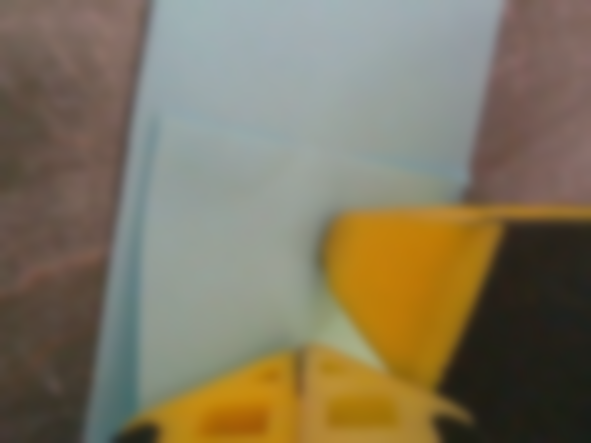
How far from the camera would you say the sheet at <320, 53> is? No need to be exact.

Maybe 9 cm.

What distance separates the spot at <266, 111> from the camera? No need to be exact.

I'd estimate 9 cm.

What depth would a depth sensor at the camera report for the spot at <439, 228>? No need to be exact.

About 8 cm.

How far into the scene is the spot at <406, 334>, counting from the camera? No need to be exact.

Estimated at 8 cm.

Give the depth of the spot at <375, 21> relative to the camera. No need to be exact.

Roughly 10 cm from the viewpoint.

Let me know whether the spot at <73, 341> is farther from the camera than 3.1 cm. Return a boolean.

true

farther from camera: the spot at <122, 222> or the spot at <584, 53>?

It would be the spot at <584, 53>.

